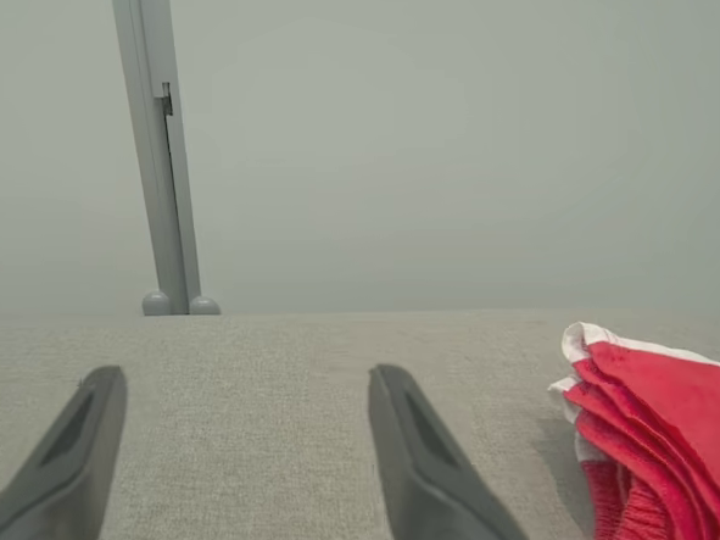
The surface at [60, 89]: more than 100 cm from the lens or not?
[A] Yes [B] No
B
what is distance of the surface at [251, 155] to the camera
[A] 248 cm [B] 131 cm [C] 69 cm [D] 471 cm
C
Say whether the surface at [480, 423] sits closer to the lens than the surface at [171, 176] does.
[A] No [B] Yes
B
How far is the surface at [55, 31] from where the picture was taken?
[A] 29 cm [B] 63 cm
B
